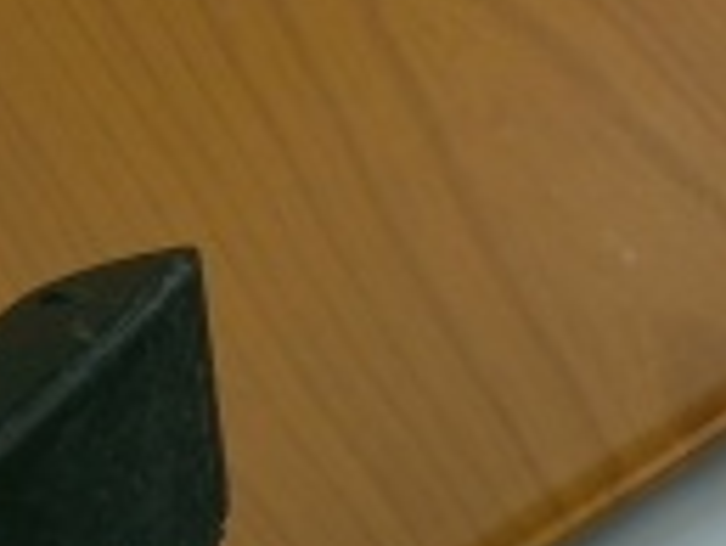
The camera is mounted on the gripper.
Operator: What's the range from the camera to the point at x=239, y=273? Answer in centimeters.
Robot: 19.3 centimeters
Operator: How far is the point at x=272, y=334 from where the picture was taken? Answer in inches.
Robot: 7.3 inches
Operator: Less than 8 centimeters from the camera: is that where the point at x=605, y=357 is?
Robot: no
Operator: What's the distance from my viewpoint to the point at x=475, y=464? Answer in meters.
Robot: 0.171 meters
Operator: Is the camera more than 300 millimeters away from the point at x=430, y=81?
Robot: no
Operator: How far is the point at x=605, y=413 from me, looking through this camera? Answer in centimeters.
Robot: 17.3 centimeters
